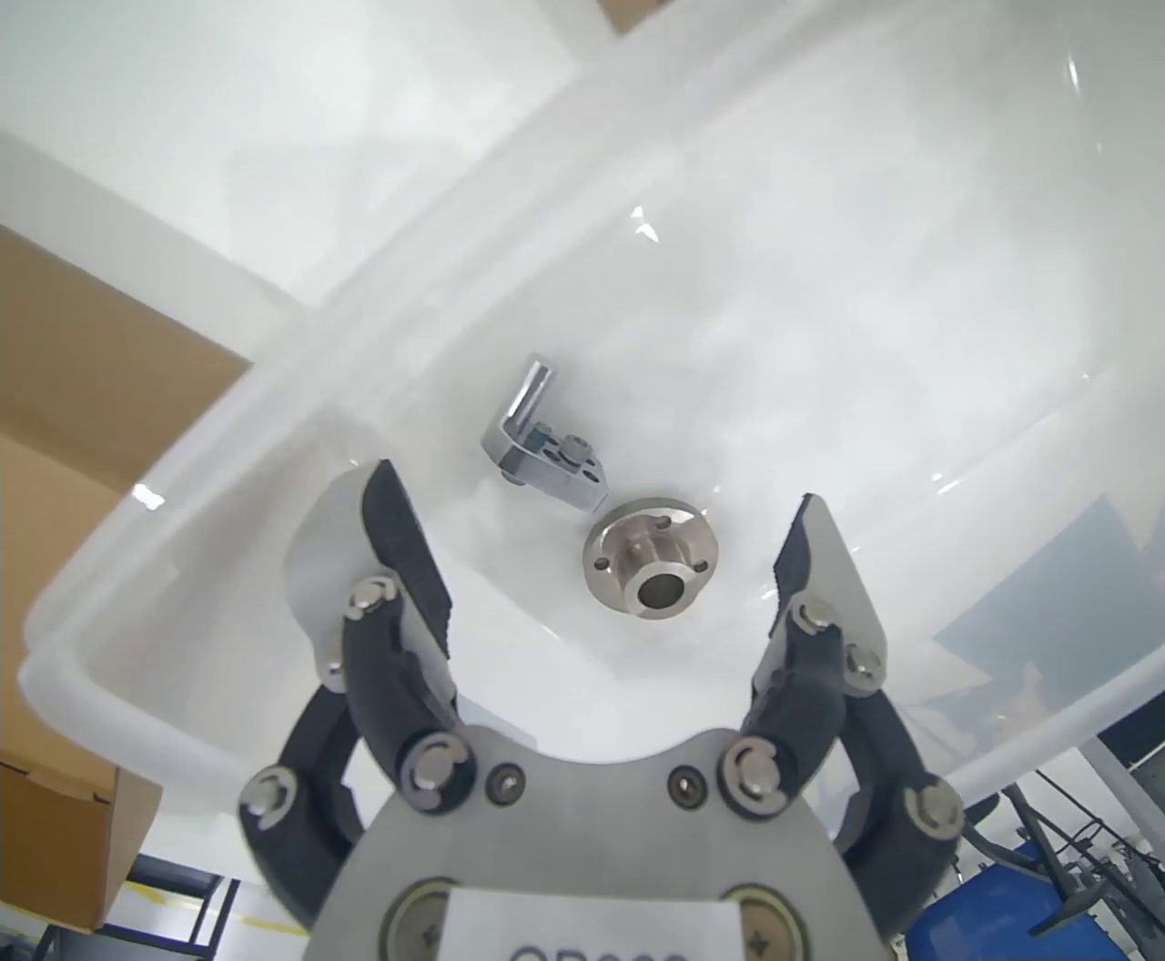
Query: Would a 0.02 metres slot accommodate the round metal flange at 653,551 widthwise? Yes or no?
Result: No
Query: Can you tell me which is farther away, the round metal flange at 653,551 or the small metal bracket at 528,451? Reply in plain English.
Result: The round metal flange lies farther out.
